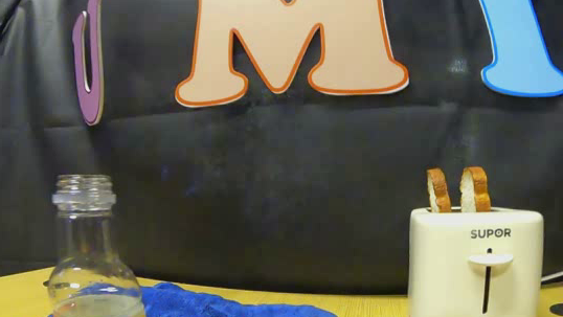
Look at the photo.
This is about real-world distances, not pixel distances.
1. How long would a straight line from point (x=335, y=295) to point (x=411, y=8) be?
23.0 in
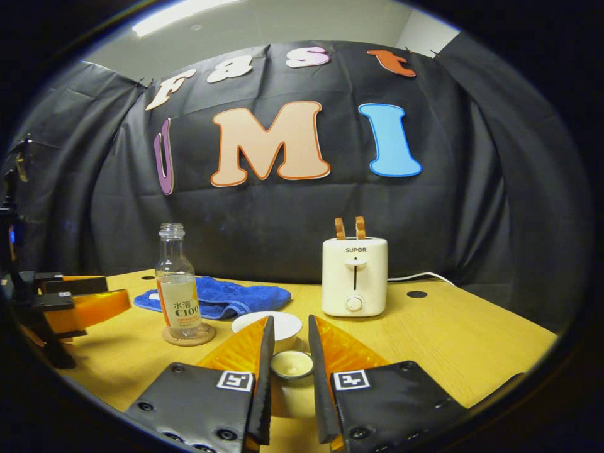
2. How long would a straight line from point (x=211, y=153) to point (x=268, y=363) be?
28.1 in
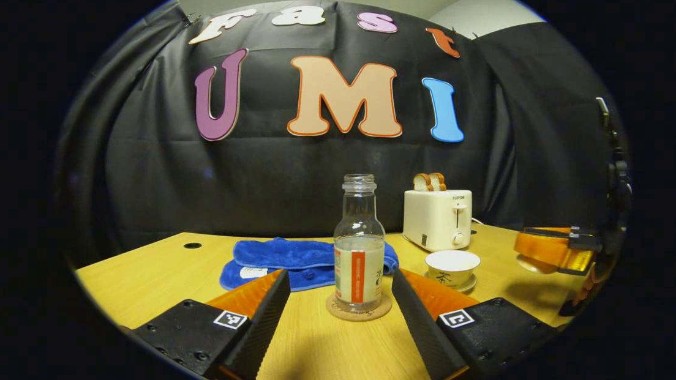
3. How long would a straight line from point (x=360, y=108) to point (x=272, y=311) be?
22.9 in
